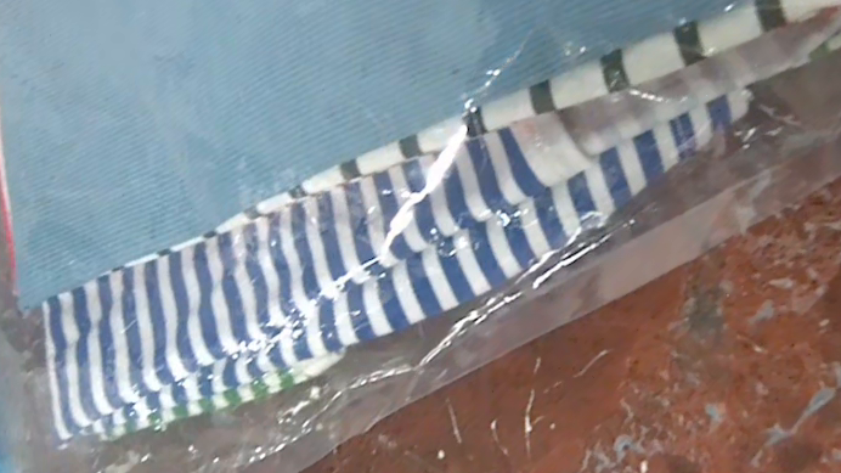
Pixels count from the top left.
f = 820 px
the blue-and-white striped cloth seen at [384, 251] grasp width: 4 centimeters.
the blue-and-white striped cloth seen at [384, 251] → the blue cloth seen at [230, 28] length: 7 centimeters.
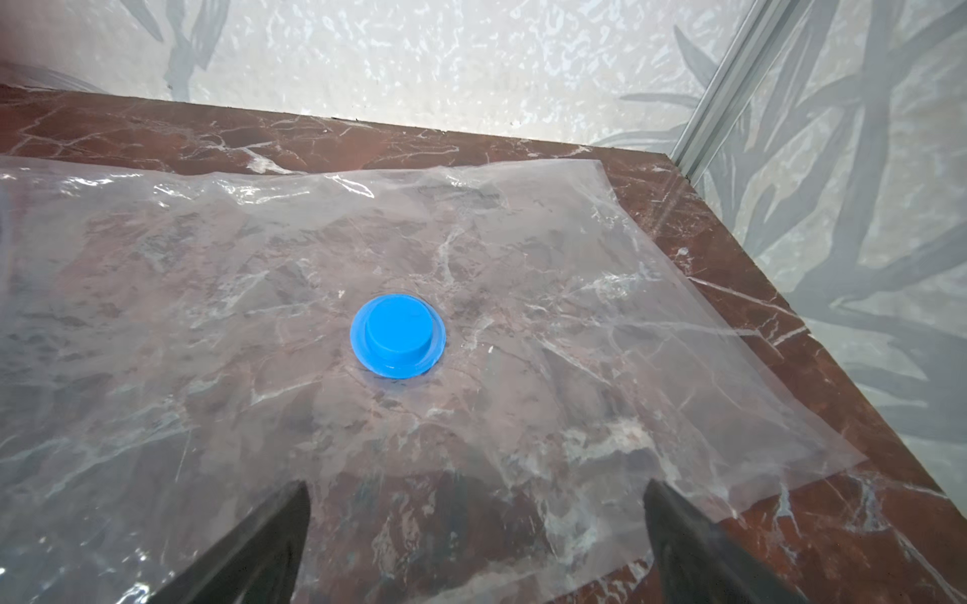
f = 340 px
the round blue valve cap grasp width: 5 centimeters.
